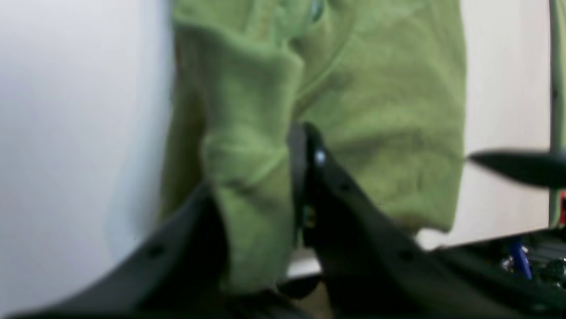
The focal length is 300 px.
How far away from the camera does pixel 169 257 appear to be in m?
0.064

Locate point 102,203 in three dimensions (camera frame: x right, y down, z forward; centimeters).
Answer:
(-7.3, 1.8, 11.7)

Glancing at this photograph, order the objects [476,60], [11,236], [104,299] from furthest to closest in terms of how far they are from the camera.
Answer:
[476,60]
[11,236]
[104,299]

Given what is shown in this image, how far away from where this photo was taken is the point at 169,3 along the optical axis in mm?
135

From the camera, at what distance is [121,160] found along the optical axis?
0.405 ft

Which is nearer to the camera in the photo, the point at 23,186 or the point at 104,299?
the point at 104,299

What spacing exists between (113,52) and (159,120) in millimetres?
33

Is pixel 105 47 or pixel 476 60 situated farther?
pixel 476 60

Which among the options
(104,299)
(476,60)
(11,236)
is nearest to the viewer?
(104,299)

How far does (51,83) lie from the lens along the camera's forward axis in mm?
110

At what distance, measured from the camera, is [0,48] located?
0.335 feet

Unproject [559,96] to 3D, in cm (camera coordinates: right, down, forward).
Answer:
(45.4, -10.4, 48.1)

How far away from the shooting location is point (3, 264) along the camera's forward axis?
0.099 m

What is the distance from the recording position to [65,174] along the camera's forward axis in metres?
0.111

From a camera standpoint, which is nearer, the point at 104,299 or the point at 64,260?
the point at 104,299

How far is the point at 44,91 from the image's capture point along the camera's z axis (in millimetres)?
109

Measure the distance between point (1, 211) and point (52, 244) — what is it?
2.0 cm

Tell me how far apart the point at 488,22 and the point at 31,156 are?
434 mm

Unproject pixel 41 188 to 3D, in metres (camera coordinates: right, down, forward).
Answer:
(-0.088, 0.010, 0.106)

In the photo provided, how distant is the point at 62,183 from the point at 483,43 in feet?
1.326

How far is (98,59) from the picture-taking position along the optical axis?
119mm

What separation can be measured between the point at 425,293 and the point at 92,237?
0.386ft
